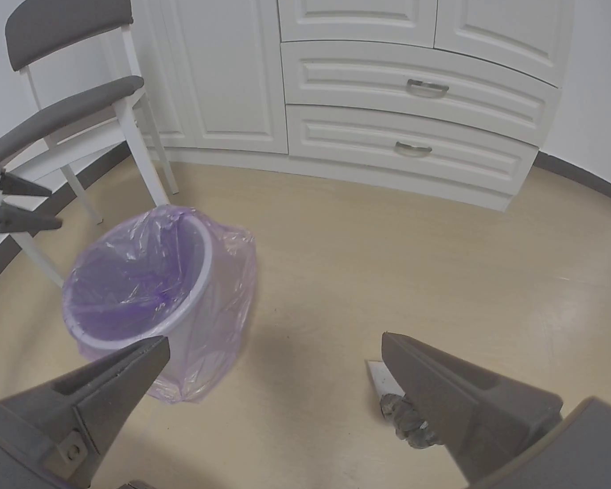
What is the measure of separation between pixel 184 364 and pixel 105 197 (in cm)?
95.1

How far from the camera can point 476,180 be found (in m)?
0.635

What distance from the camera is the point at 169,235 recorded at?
314mm

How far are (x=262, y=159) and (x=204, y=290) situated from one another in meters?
0.688

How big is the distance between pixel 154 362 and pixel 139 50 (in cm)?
103.9

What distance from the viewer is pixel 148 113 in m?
0.526

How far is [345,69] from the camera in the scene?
50.7 centimetres

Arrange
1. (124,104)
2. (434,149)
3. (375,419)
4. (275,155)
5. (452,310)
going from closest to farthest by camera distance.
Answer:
(124,104) → (375,419) → (452,310) → (434,149) → (275,155)

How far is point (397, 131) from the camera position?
0.605 m

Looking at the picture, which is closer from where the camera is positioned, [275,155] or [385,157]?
[385,157]

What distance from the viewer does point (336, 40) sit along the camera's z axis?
1.503 feet

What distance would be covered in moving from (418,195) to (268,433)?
77.2cm

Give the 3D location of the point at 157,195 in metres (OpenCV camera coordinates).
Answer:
(-0.289, -0.095, 0.388)

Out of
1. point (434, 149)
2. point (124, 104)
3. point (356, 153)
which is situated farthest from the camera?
point (356, 153)

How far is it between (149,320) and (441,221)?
0.778 meters

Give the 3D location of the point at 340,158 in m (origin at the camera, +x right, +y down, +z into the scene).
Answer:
(0.119, -0.278, 0.729)

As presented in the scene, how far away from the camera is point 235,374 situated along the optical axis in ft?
1.270

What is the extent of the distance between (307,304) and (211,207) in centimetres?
45.5

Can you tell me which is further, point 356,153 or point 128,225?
point 356,153

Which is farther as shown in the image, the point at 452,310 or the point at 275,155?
the point at 275,155

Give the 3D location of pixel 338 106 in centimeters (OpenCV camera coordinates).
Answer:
(10.4, -39.0, 59.7)

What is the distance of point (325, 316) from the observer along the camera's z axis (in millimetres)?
473

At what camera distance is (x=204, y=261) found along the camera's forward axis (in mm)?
262
